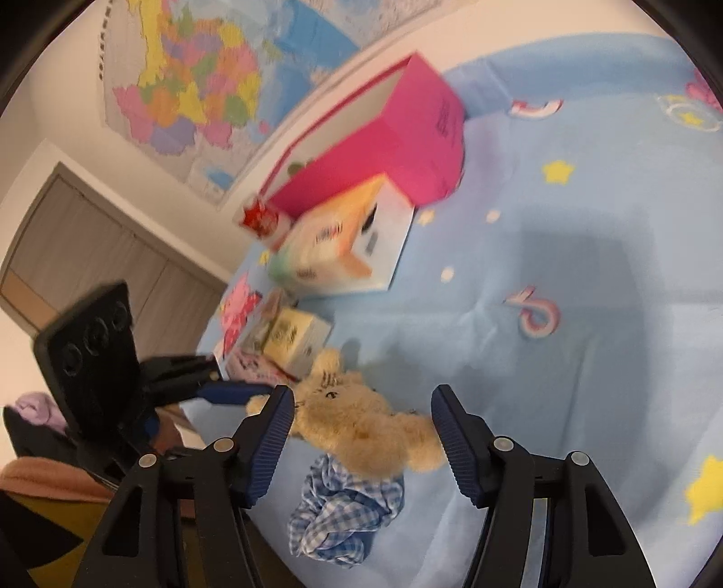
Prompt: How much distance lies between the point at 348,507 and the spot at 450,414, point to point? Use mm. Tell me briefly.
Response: It comes to 69 mm.

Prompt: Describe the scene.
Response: A black gripper reaches over a light blue cloth patterned with stars and rainbows. A tan plush toy and a crumpled blue checked cloth lie near its fingers, with several boxes further back. A wall and a door are visible on the left of the tilted view.

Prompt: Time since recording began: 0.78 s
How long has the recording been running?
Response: It has been running for 0.78 s.

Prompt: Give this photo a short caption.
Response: Gripper reaching for a plush toy

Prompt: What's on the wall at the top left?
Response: It's a colorful map.

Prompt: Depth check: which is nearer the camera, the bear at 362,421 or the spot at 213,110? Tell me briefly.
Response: The closer one is the bear at 362,421.

